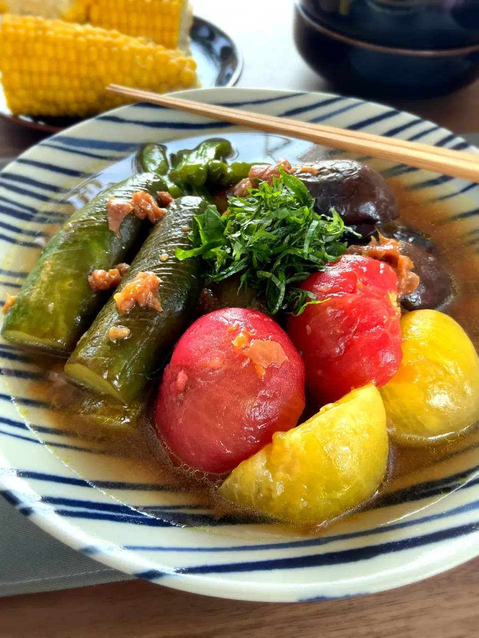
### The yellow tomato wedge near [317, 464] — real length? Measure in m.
0.047

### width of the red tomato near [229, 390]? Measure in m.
0.049

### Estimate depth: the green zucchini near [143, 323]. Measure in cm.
22.1

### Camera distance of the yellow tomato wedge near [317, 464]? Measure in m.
0.190

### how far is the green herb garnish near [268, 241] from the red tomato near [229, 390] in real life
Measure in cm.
5.5

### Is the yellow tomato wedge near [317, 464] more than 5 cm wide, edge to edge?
No

